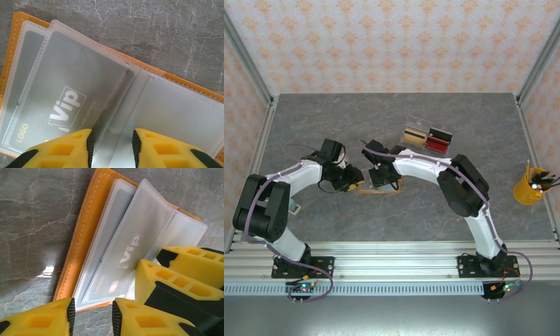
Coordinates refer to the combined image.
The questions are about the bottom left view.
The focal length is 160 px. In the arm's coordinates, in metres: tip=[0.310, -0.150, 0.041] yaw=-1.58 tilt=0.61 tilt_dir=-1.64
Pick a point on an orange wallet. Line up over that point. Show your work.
Orange wallet: pixel (81, 237)
Where the gripper would land: (76, 286)
Error right in the picture ≈ 0.008 m
Error up in the picture ≈ 0.033 m
Picture right, in the arm's axes = (cos(yaw), sin(yaw)) = (cos(-1.58), sin(-1.58)) = (-0.009, -1.000)
Picture up, in the arm's axes = (-sin(yaw), cos(yaw)) = (1.000, -0.009)
Move = error right × picture right + error up × picture up = 0.008 × (-0.009, -1.000) + 0.033 × (1.000, -0.009) = (0.033, -0.008) m
Goal = tip + move = (0.310, -0.150) + (0.033, -0.008) = (0.343, -0.158) m
Distance to move = √(0.033² + (-0.008)²) = 0.034 m
Lined up already (within 0.02 m)? 0.034 ≥ 0.02, so no
